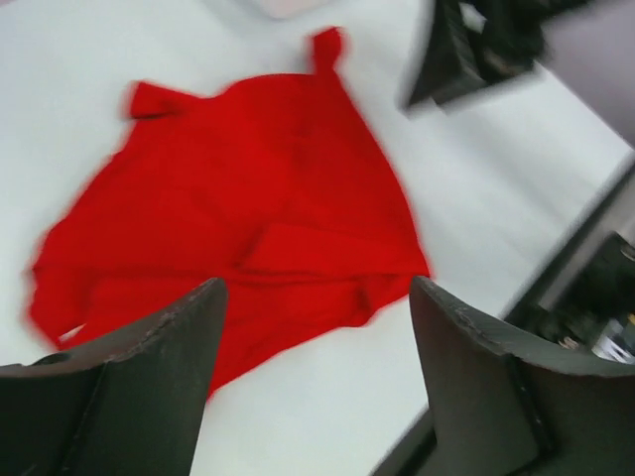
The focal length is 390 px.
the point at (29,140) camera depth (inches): 17.2
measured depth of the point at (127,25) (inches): 19.9
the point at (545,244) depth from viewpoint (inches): 20.3
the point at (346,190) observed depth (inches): 18.8
